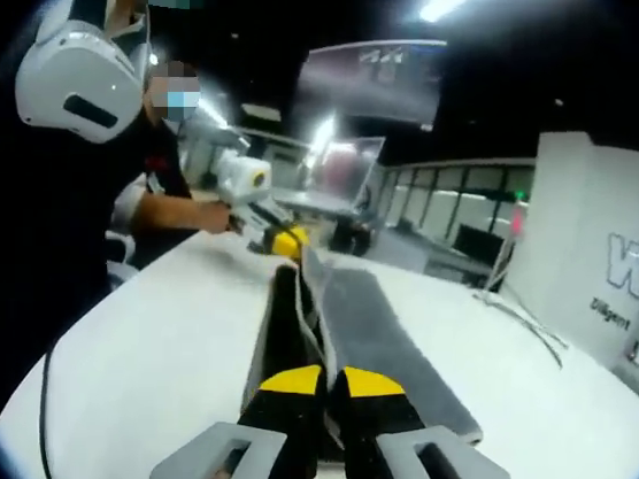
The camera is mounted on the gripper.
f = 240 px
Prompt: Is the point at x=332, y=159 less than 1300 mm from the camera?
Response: Yes

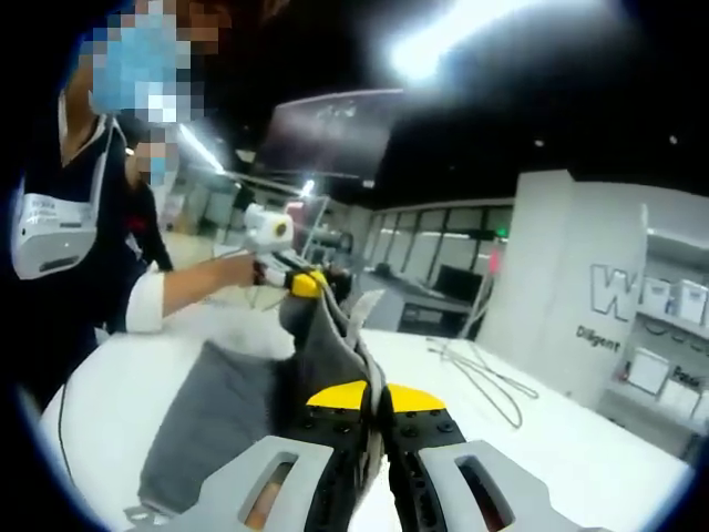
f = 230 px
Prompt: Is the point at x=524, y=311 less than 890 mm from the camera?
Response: No

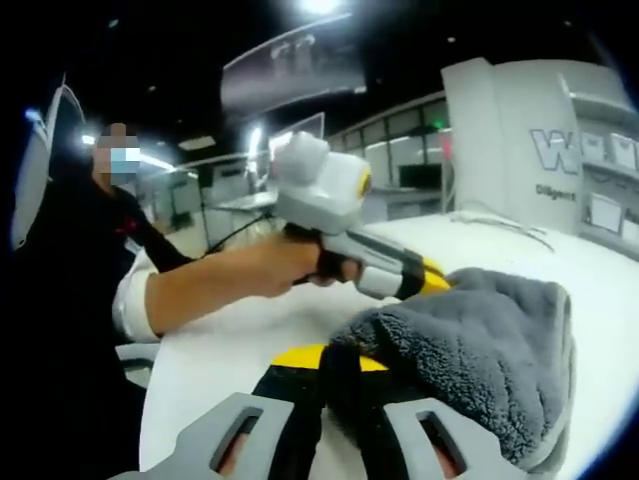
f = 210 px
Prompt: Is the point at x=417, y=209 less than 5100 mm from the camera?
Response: Yes

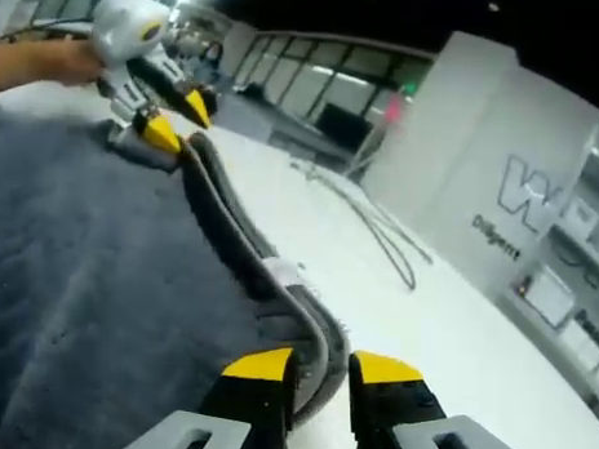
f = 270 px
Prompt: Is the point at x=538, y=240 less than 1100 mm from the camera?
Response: No

